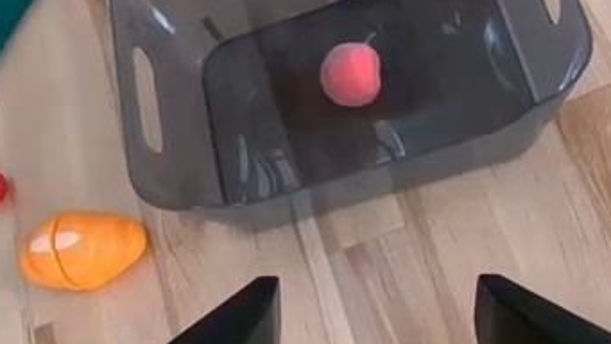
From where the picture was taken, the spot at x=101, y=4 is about 0.401 meters away.
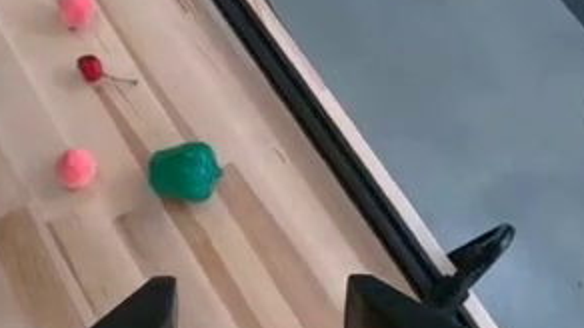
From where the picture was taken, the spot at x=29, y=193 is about 0.501 meters away.
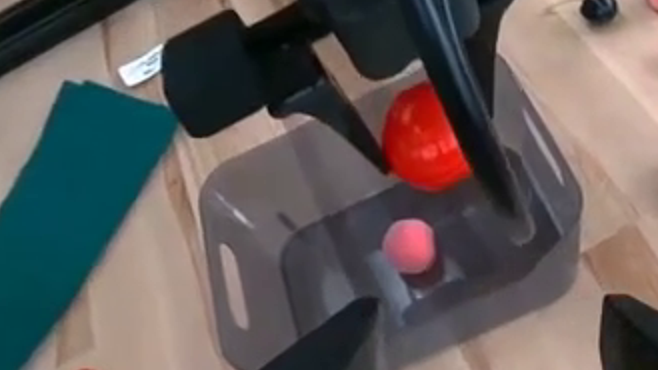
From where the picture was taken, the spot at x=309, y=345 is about 0.086 meters away.
